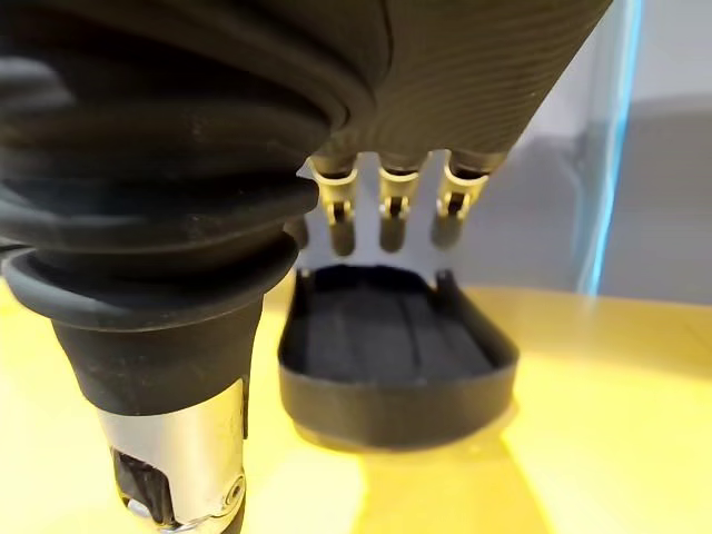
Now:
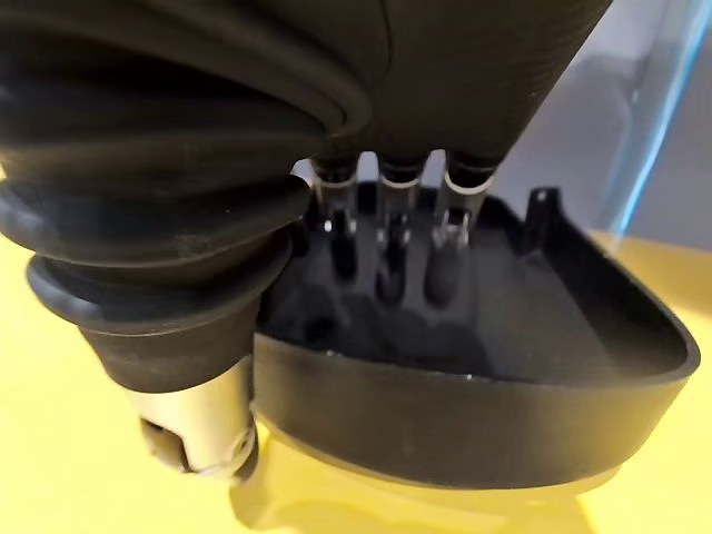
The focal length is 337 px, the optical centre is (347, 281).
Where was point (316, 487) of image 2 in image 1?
out of view
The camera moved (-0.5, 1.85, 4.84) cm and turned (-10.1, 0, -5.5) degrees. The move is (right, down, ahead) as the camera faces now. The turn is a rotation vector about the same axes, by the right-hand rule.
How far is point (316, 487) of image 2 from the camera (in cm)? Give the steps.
In image 1: out of view, so can't triangulate
Estimated depth ~ 11.5 cm
